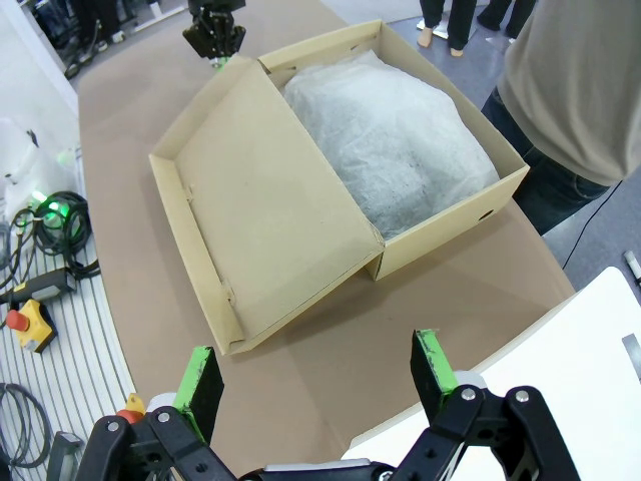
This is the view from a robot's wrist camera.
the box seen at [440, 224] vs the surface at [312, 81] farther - The surface at [312, 81]
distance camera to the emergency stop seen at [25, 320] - 525 mm
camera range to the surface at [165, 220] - 508 mm
